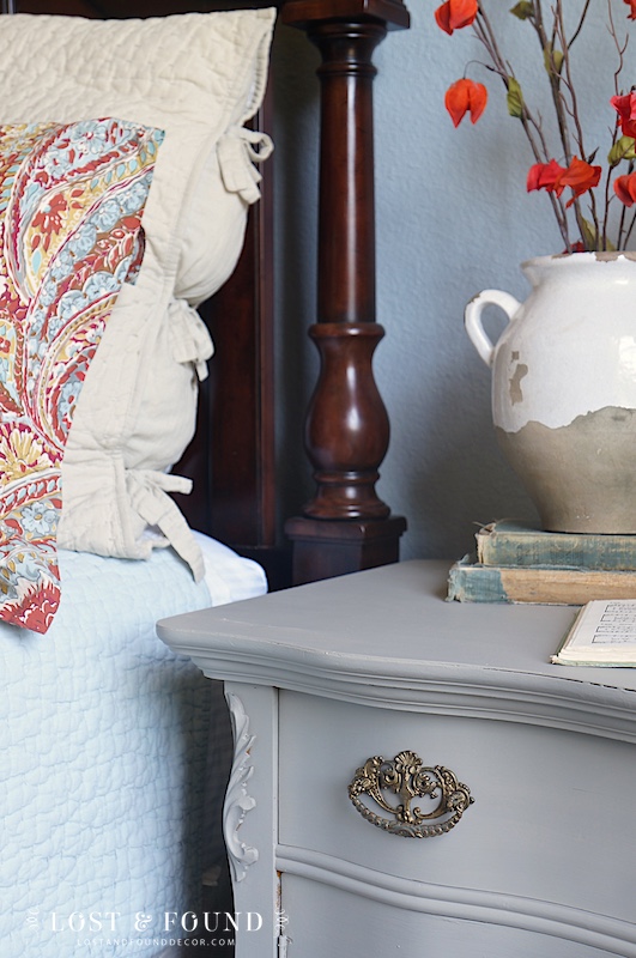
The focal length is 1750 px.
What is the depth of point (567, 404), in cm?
166.5
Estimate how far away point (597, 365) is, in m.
1.65
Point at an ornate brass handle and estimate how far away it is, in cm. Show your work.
Location: (409, 789)
Endpoints: (352, 781), (465, 808)
Size in pixels = √((465 - 352)² + (808 - 781)²) = 116 px
Real size ≈ 9.8 cm
Distance from the camera = focal length · real size / size in pixels = 1750 · 9.8 / 116 = 147.8 cm
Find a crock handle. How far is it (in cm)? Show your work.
Location: (478, 325)
Endpoints: (477, 351), (497, 290)
Size in pixels = √((497 - 477)² + (351 - 290)²) = 64 px
Real size ≈ 6.6 cm
Distance from the camera = focal length · real size / size in pixels = 1750 · 6.6 / 64 = 180.5 cm
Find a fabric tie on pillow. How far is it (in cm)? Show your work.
Location: (165, 513)
Endpoints: (139, 470), (203, 576)
Size in pixels = √((203 - 139)² + (576 - 470)²) = 124 px
Real size ≈ 12.9 cm
Distance from the camera = focal length · real size / size in pixels = 1750 · 12.9 / 124 = 182.1 cm
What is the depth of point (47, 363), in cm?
173.1
